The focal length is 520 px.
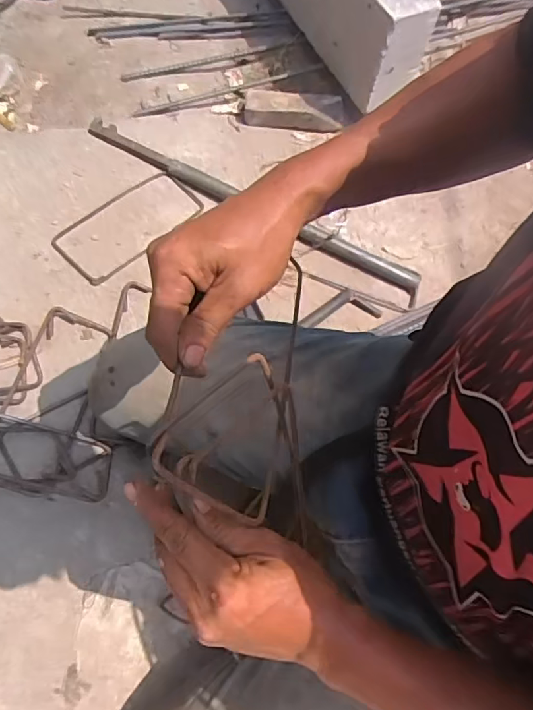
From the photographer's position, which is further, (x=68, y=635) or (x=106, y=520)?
(x=106, y=520)

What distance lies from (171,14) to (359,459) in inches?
41.53

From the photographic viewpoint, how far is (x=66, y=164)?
838 millimetres

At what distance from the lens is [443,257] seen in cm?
96.9

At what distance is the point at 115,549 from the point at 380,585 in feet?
1.087

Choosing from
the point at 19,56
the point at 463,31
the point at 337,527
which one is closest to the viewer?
the point at 337,527

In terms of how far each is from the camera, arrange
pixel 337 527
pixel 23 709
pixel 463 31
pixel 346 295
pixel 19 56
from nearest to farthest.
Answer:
pixel 337 527, pixel 23 709, pixel 346 295, pixel 19 56, pixel 463 31

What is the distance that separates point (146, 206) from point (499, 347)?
71.1 centimetres

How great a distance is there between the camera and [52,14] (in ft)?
3.480

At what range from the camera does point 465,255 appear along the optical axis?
987 mm

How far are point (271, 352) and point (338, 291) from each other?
1.290 feet

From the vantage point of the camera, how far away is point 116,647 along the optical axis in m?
0.592

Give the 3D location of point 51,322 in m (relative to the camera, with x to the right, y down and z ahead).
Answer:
(-0.298, -0.045, 0.711)

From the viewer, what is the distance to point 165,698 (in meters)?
0.557

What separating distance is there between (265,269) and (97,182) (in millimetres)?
630

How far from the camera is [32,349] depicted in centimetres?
69.8

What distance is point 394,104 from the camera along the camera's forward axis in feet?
1.199

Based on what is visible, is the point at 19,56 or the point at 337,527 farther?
the point at 19,56

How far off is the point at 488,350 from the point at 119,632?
21.21 inches

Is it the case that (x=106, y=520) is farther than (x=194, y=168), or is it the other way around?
(x=194, y=168)

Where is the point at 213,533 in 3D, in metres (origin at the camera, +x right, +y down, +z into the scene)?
(-0.034, 0.114, 0.334)

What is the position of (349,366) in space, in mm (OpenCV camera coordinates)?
(80, 11, 508)

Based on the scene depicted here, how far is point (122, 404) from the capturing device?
0.560 meters
